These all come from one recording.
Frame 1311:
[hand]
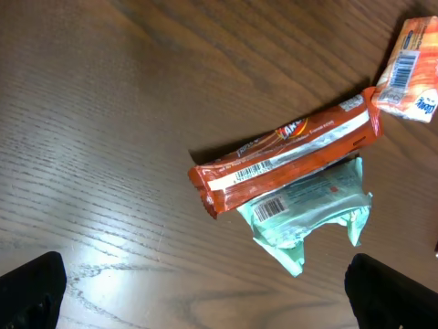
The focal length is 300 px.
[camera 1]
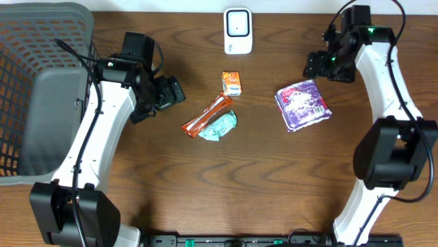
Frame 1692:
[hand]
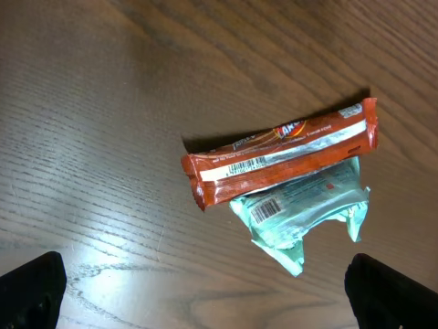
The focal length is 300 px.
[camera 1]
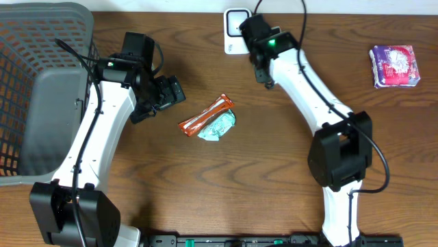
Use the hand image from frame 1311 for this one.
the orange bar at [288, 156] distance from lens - 10 inches.
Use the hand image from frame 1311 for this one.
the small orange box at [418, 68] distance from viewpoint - 9 inches.
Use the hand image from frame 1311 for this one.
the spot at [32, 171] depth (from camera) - 9 inches.
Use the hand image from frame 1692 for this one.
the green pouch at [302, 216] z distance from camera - 10 inches.
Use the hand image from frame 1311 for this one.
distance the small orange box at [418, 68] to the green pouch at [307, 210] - 6 inches.
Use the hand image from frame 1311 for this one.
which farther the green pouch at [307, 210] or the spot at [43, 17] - The green pouch at [307, 210].
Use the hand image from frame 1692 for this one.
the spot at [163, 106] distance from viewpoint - 9 inches.
